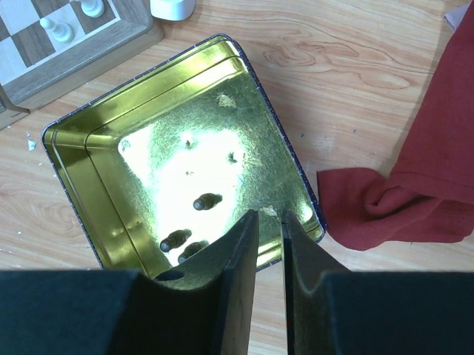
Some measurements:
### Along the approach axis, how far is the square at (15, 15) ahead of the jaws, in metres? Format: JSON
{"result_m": 0.197}

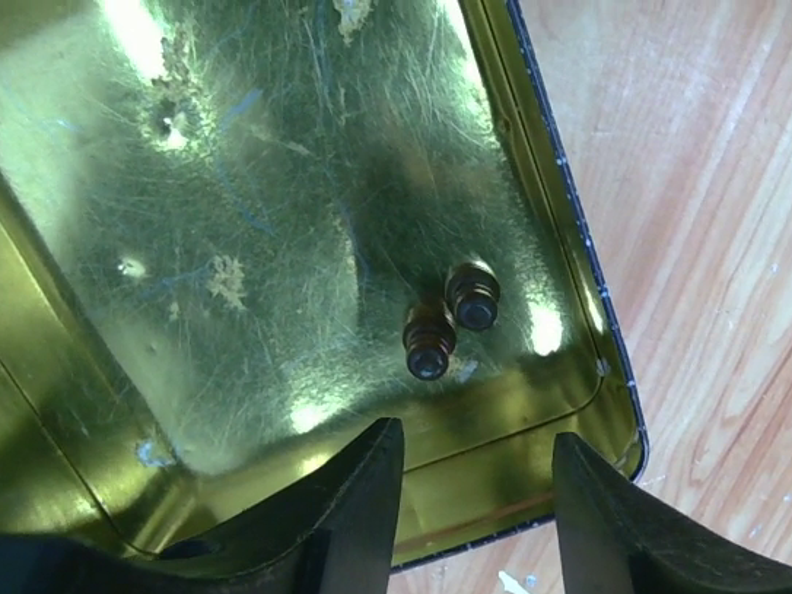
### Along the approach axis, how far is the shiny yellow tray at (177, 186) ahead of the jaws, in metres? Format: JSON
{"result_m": 0.063}

